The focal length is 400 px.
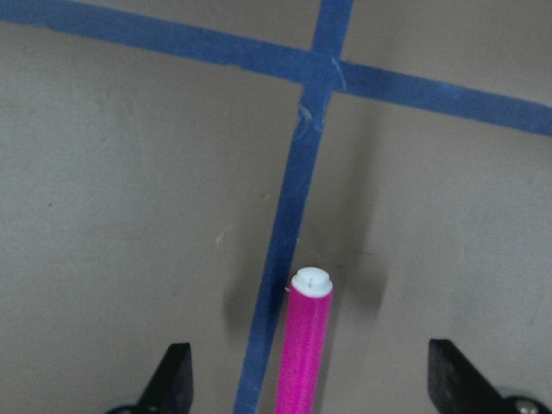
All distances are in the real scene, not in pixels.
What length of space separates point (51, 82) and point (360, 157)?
0.108m

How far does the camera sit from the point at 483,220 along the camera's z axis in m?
0.150

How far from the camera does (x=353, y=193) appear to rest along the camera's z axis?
14.6 cm

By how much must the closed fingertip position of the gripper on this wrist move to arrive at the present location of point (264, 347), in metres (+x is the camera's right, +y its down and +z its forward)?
(-0.017, 0.001, 0.007)

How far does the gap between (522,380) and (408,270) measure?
7.8 cm

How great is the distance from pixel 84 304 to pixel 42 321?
2.0 centimetres

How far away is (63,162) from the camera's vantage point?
0.141m

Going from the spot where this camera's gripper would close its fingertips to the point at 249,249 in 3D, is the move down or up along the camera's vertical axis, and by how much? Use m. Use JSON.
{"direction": "up", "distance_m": 0.041}

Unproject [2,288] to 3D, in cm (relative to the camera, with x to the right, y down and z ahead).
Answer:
(-10.8, 3.2, 15.7)

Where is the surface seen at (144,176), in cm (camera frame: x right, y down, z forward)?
(-4.8, -1.1, 14.3)

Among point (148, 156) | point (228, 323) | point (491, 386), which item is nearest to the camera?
point (491, 386)

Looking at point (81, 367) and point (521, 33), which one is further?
point (81, 367)

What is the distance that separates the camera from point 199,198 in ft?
0.480

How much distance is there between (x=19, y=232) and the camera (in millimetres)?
149

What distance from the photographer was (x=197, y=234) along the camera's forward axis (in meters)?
0.151

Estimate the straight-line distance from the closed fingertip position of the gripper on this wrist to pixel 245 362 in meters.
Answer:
0.028

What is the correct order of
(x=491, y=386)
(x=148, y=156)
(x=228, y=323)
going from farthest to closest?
(x=228, y=323)
(x=148, y=156)
(x=491, y=386)

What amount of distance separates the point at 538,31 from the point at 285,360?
0.148 m

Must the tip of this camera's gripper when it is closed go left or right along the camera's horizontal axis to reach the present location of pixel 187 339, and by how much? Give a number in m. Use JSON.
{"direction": "left", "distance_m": 0.049}

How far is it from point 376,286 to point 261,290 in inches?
1.78

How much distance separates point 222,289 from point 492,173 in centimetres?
11.0

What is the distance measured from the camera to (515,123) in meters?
0.139

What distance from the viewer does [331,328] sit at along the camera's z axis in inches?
6.48

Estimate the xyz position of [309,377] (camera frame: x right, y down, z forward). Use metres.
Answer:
(0.012, 0.068, 0.159)

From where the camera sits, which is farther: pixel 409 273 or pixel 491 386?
pixel 409 273

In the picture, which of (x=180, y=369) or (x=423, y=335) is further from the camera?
(x=423, y=335)

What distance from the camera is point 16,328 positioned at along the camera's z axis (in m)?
0.163
